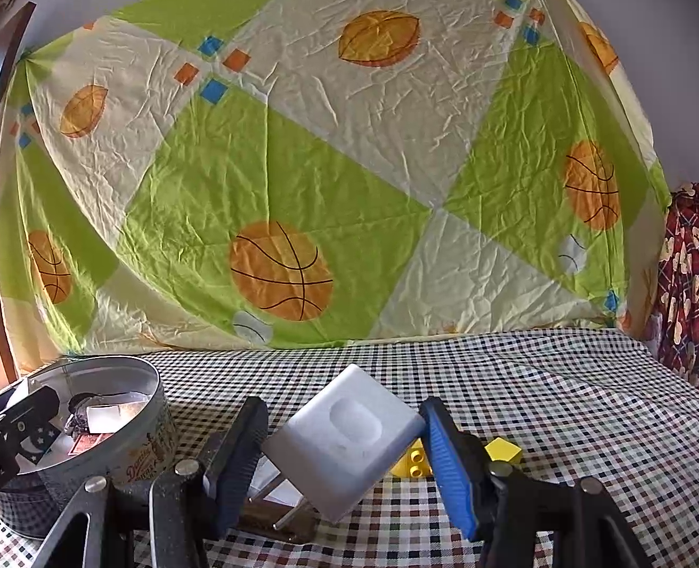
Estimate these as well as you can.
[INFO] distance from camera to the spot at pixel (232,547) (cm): 15
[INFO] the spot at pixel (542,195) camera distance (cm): 45
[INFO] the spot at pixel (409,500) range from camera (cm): 19
